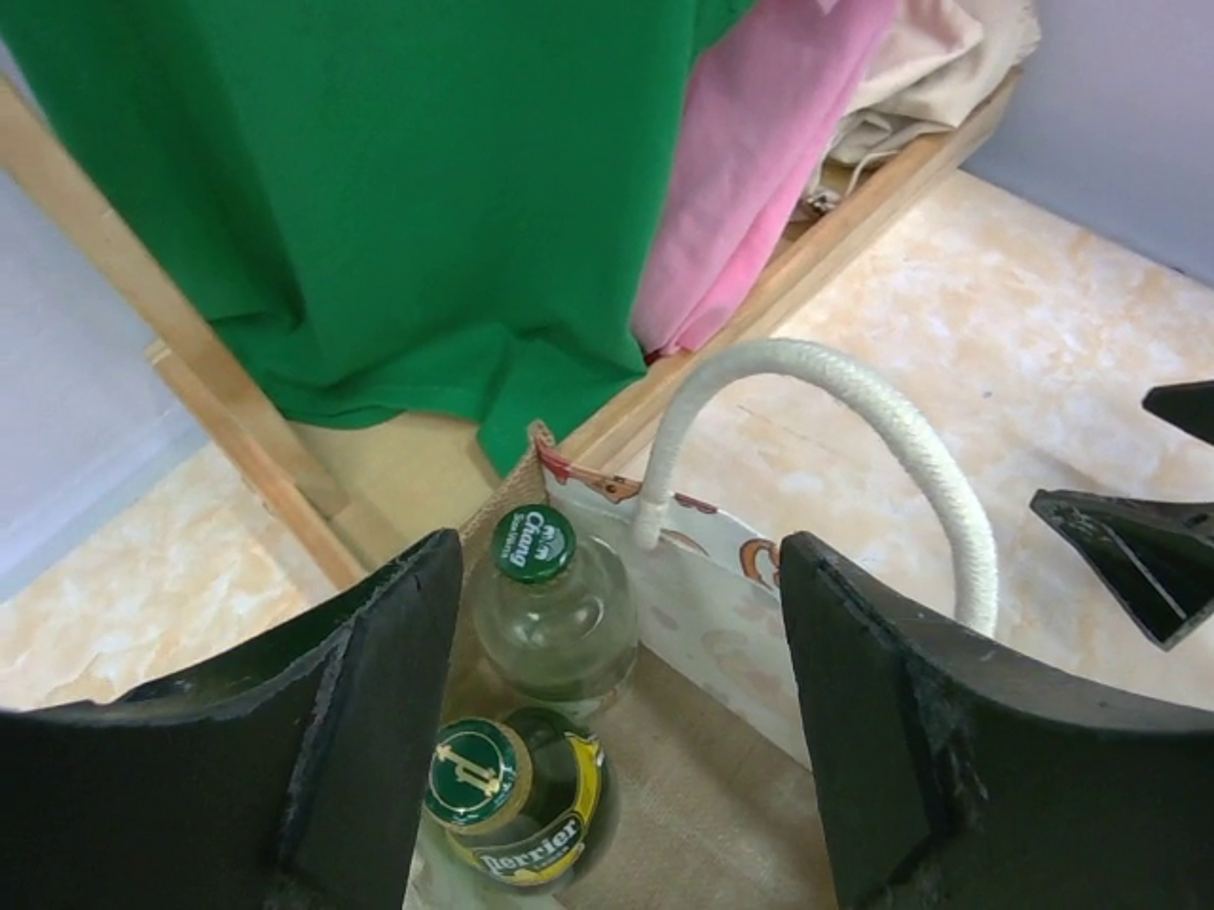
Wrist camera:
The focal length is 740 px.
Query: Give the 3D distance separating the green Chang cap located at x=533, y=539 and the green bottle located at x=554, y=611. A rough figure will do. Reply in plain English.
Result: Taking depth into account, the green Chang cap located at x=533, y=539 and the green bottle located at x=554, y=611 are 4 cm apart.
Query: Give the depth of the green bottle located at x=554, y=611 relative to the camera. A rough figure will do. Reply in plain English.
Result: The estimated depth of the green bottle located at x=554, y=611 from the camera is 26 cm.
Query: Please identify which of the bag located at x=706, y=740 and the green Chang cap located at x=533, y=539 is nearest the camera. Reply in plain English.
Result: For the bag located at x=706, y=740 versus the green Chang cap located at x=533, y=539, closer to the camera is the green Chang cap.
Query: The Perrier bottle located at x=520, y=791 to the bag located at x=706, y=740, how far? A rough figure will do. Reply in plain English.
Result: The actual distance between the Perrier bottle located at x=520, y=791 and the bag located at x=706, y=740 is close to 19 cm.
